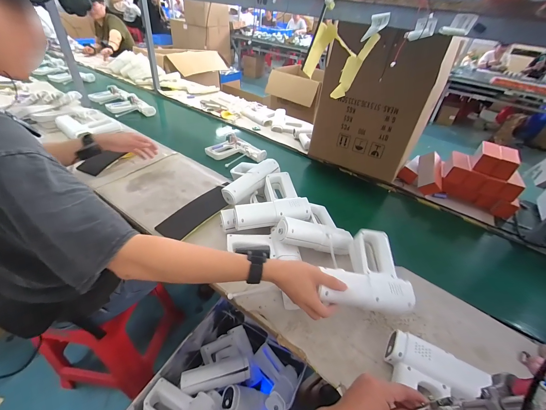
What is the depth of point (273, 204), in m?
0.667
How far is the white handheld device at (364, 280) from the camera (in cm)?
52.7
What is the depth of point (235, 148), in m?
1.007
